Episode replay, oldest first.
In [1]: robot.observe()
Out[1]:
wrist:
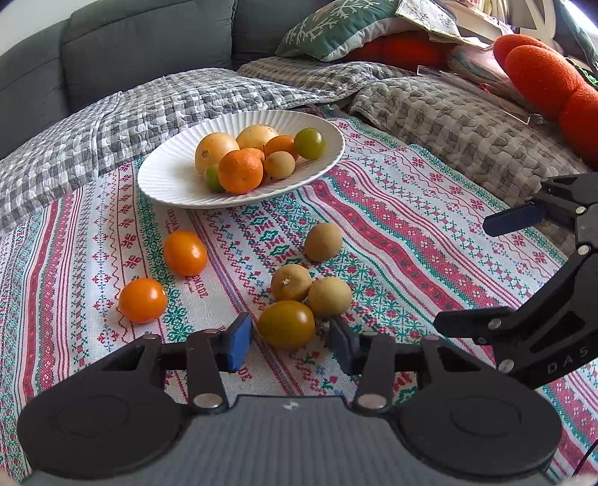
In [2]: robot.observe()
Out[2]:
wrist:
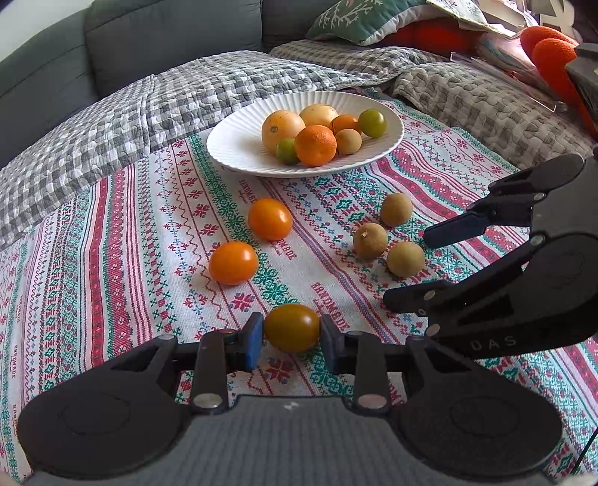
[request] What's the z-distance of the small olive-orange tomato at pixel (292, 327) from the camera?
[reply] Maybe 5.5 in.
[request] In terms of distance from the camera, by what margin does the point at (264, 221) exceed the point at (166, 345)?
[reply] Roughly 4.9 in.
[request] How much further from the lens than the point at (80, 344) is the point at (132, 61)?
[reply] Roughly 16.4 in.
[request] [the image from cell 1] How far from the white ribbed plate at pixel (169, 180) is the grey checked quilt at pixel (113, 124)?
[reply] Just about 8.9 in.
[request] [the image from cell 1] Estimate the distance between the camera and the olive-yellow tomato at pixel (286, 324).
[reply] About 5.8 in from the camera.
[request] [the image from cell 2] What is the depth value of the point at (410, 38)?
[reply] 18.0 in or so.
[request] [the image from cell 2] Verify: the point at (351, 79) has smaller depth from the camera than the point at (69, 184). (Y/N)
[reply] N
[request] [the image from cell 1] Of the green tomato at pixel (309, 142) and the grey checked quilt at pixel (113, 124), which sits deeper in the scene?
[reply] The grey checked quilt is further.
